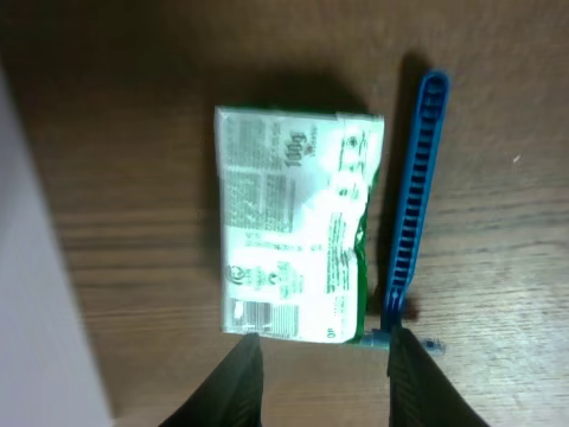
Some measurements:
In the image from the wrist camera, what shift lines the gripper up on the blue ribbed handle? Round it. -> Right by 5 centimetres and up by 5 centimetres
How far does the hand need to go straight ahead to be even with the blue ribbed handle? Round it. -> Approximately 8 centimetres
